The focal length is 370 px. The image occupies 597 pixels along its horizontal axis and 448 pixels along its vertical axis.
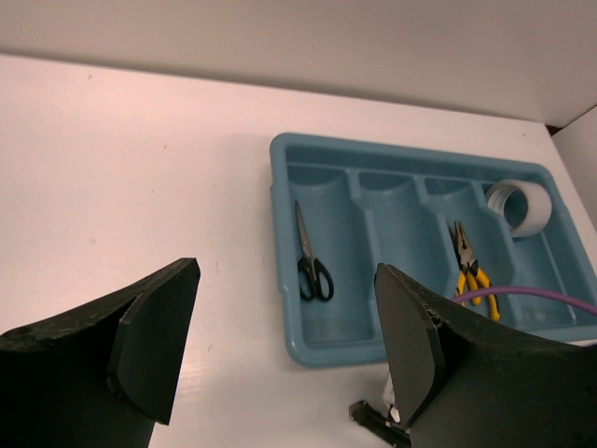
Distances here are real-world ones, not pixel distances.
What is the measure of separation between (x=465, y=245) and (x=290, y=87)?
1.313 feet

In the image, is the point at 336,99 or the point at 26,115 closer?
the point at 26,115

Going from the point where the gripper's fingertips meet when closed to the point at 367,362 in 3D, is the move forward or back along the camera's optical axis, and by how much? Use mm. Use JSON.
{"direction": "forward", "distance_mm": 250}

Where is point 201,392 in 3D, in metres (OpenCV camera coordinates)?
(-0.111, 0.189, 0.418)

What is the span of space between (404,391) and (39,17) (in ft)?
1.997

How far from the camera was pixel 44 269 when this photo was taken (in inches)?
16.45

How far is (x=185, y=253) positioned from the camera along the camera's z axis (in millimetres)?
475

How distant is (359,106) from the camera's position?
0.684 meters

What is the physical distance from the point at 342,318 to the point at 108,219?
13.05 inches

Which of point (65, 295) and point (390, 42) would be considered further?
point (390, 42)

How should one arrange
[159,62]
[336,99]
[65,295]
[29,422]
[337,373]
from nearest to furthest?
[29,422] < [65,295] < [337,373] < [159,62] < [336,99]

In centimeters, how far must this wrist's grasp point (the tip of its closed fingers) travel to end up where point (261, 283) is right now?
35.1

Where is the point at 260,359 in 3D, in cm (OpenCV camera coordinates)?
(-4.7, 16.4, 45.3)

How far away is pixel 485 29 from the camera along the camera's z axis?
0.587m

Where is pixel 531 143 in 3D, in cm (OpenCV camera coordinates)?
(52.3, -18.9, 81.5)

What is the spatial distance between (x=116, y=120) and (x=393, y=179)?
422 mm

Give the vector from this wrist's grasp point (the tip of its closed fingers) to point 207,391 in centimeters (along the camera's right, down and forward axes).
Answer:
(-9.9, 17.2, 27.1)

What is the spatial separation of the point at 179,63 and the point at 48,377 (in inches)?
23.51

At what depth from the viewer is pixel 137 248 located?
460mm

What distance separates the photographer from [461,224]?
602 mm

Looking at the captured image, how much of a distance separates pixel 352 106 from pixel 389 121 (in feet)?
0.257

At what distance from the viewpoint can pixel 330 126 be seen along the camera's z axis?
0.642m

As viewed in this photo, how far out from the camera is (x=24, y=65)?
50.6 cm

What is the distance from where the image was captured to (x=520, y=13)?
567 millimetres

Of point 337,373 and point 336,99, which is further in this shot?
point 336,99

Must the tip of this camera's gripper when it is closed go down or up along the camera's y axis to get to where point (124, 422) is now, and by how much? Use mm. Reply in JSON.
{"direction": "down", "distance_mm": 31}

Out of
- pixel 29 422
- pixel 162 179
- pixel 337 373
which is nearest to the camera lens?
pixel 29 422
